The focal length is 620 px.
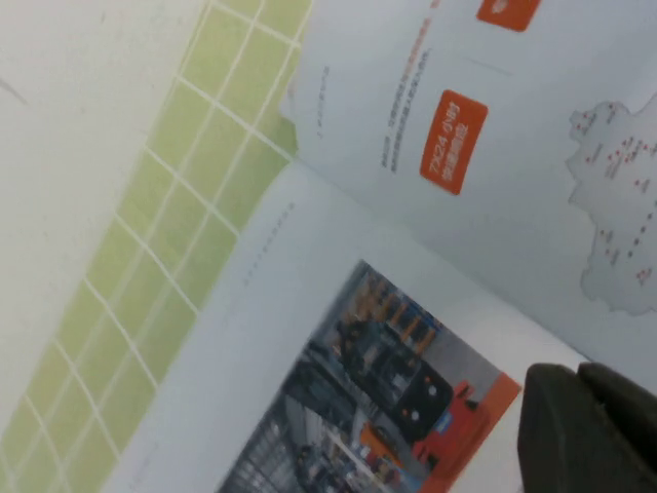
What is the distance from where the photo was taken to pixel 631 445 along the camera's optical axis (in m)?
0.086

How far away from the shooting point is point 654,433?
8.6cm

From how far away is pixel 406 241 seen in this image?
0.259 m

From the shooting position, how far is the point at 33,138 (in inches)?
14.01

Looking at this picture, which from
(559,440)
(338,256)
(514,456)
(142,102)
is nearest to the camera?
(559,440)

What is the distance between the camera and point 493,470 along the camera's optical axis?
0.697ft

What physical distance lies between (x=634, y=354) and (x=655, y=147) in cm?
6.4

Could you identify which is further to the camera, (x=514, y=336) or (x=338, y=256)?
(x=338, y=256)

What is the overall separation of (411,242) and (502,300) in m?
0.049

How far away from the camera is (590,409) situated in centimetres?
9.1

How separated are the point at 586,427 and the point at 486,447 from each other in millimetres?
137

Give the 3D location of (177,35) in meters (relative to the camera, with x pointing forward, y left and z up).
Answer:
(0.372, 0.088, 0.131)

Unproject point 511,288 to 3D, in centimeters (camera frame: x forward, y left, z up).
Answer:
(21.9, -6.6, -1.2)

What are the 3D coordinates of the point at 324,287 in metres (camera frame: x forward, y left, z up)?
(0.283, 0.000, -0.015)

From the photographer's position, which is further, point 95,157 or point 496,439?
point 95,157

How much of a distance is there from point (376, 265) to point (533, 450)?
163 mm

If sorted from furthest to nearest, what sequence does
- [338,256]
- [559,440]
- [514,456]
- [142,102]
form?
[142,102] → [338,256] → [514,456] → [559,440]

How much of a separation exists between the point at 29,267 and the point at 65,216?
4.0 cm

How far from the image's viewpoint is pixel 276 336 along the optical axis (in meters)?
0.296

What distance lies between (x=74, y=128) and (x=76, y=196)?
0.044 metres

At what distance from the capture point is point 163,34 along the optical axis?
0.367 meters

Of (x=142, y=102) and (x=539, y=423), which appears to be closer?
(x=539, y=423)

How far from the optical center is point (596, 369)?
10.8 cm
